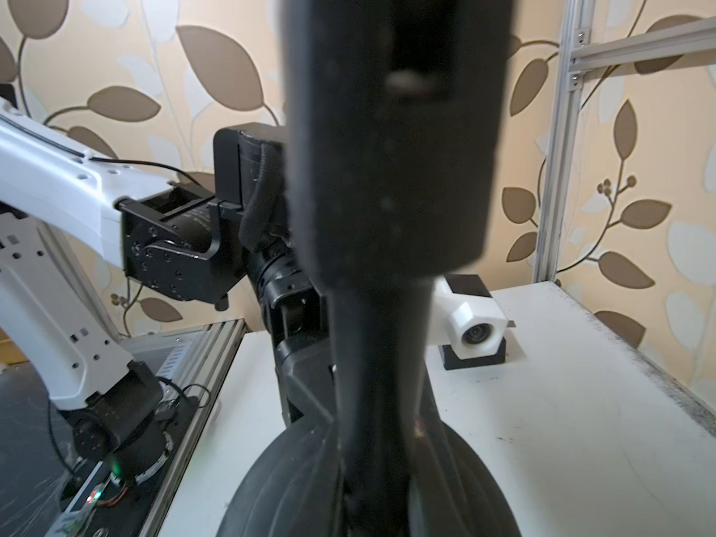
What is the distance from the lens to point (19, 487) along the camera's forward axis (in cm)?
43.9

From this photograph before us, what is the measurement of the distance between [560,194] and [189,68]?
74.5 centimetres

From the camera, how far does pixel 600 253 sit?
1.753 ft

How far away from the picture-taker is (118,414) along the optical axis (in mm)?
379

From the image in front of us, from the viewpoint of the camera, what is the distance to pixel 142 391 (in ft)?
1.339

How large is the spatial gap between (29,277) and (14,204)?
0.111 metres

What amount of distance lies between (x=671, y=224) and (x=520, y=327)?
10.28 inches

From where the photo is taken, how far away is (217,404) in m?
0.532

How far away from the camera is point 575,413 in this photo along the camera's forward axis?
402 mm

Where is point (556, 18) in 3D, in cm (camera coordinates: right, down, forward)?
(34.9, -41.0, 50.7)

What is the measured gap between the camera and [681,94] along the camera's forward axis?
368mm

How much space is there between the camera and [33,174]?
230 mm

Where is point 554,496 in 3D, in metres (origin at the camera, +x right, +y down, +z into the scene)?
(0.218, 0.236, 0.328)

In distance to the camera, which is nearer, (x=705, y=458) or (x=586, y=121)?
(x=705, y=458)

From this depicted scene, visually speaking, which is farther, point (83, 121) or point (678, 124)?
point (83, 121)

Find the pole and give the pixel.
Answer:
(375,363)

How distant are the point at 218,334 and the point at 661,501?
2.467 feet

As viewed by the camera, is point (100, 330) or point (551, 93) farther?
point (551, 93)
